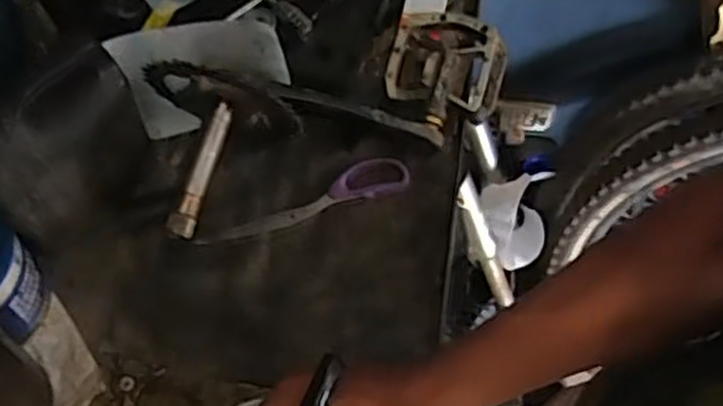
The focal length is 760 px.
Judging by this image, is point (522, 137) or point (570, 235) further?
point (522, 137)

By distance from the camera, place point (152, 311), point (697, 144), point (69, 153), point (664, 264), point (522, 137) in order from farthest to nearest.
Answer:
point (522, 137)
point (697, 144)
point (152, 311)
point (69, 153)
point (664, 264)

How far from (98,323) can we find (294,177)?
20.8 centimetres

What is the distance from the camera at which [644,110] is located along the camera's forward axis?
106.7 centimetres

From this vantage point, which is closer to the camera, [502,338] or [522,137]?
[502,338]

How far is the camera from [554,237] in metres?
1.221

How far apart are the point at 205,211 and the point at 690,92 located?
0.704 metres

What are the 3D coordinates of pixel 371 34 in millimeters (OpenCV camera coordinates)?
(9, -160, 723)

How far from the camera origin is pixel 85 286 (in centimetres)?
65.3

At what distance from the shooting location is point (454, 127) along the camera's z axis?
0.684 metres

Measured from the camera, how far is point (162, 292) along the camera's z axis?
0.633 m

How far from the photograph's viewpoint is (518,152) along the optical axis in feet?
4.569

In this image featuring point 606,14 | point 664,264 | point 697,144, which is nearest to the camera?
point 664,264

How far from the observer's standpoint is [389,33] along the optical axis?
74.9 cm

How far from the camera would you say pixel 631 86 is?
1246 mm

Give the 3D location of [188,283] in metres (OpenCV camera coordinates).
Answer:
(-0.143, 0.067, 0.633)

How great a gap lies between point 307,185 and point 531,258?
627 millimetres

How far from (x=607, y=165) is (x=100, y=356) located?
30.80 inches

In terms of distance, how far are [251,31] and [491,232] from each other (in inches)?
23.51

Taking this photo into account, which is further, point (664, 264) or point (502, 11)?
point (502, 11)

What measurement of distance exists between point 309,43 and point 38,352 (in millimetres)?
352

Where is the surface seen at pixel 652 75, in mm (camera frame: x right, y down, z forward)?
(465, -204, 1222)

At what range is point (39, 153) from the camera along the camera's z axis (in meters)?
0.538
